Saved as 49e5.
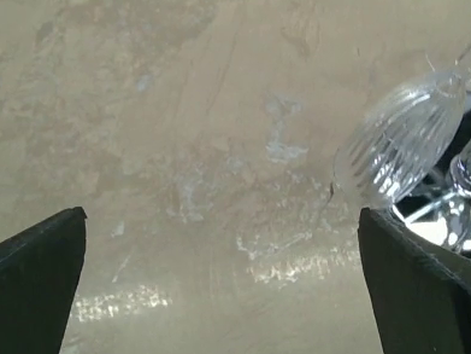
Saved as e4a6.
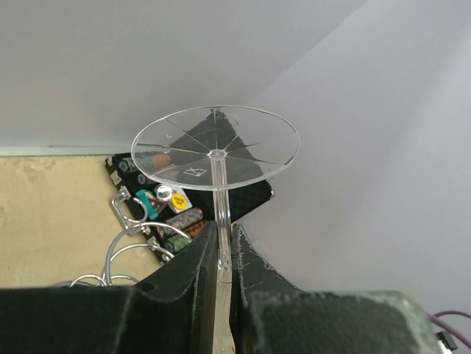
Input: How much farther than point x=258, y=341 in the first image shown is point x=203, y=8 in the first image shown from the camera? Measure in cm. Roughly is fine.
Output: approximately 8 cm
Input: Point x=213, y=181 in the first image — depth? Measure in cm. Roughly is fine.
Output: approximately 35 cm
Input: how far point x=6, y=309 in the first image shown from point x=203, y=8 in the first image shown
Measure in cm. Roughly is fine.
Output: approximately 34 cm
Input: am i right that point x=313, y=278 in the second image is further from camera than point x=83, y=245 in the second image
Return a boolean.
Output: true
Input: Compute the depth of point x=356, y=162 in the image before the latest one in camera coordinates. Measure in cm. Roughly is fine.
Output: approximately 35 cm
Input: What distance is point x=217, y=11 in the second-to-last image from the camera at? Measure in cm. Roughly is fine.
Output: approximately 40 cm
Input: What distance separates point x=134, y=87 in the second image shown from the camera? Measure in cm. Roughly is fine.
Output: approximately 62 cm
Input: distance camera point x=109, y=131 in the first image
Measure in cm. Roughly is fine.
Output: approximately 36 cm
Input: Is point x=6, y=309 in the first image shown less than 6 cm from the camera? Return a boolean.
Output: false
